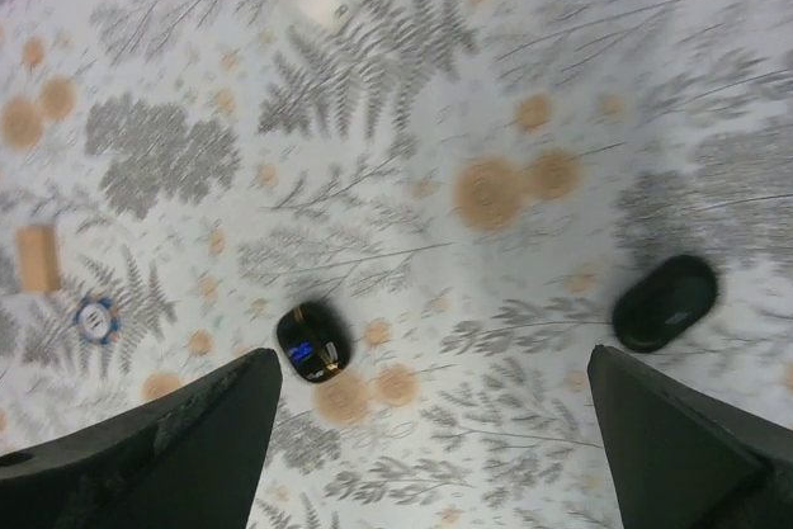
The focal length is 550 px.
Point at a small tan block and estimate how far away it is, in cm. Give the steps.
Position in the image: (37, 241)
Edge pixels: (35, 226), (42, 292)
Apparent span = √((42 − 35)² + (292 − 226)²) = 66 px
Real span ≈ 5.0 cm
Depth = focal length × real span ÷ apparent span = 550 × 5.0 ÷ 66 = 41.7 cm
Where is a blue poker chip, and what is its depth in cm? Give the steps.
Position in the image: (97, 321)
Edge pixels: (97, 298), (97, 343)
Apparent span = 343 − 298 = 45 px
Real span ≈ 3.5 cm
Depth = focal length × real span ÷ apparent span = 550 × 3.5 ÷ 45 = 42.8 cm
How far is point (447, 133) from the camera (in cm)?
34.5
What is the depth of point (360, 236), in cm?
36.7
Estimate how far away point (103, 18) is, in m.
0.391
